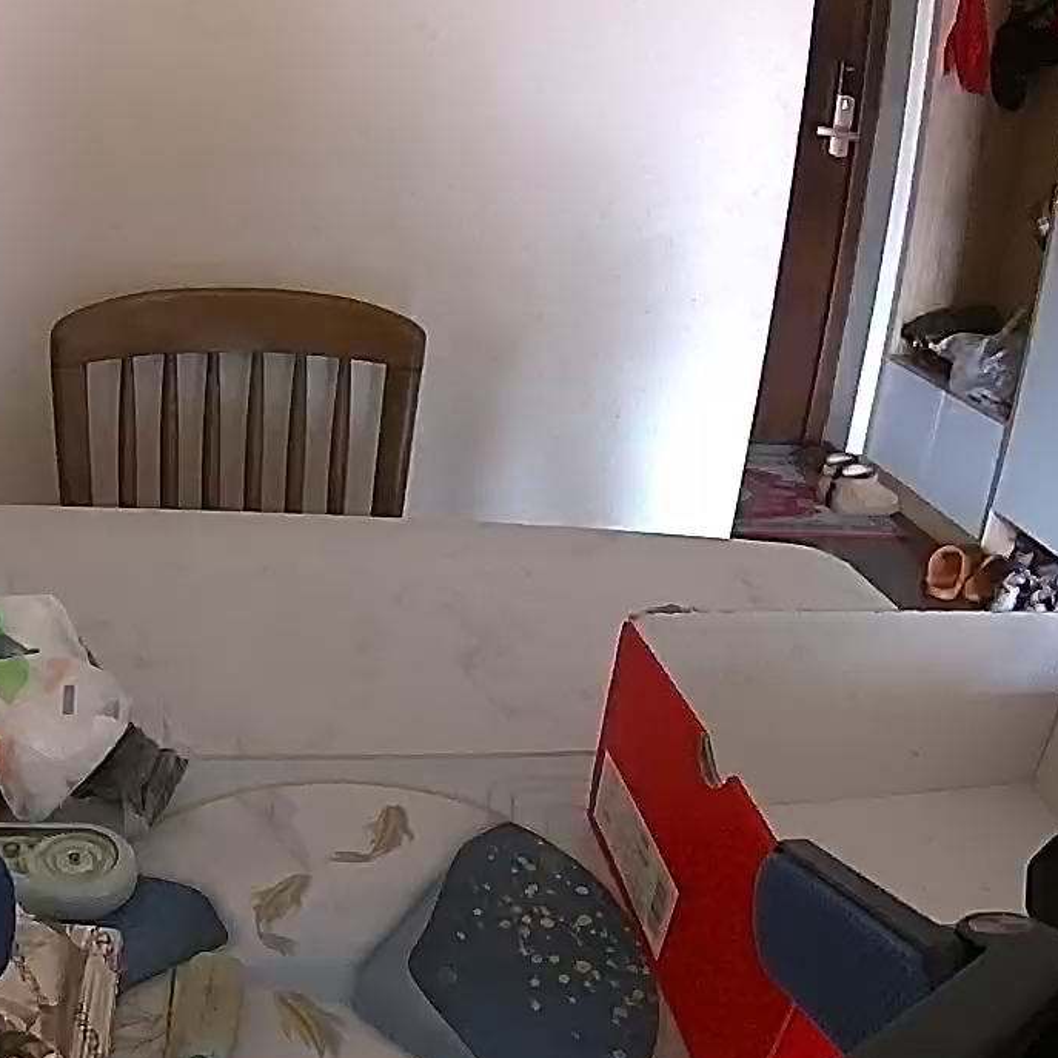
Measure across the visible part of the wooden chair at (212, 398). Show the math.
Real size ~ 44.3 cm
Endpoints: (51, 393), (417, 406)
Apparent size = sqrt((417 - 51)**2 + (406 - 393)**2) = 366 px
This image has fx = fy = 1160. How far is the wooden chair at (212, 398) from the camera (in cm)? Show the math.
Depth = focal length * real size / apparent size = 1160 * 44.3 / 366 = 140.4 cm
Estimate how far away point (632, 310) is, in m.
1.50
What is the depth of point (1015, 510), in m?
2.57
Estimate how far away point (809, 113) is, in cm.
294.9
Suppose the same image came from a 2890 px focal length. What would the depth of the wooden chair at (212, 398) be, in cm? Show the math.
Depth = focal length * real size / apparent size = 2890 * 44.3 / 366 = 349.8 cm
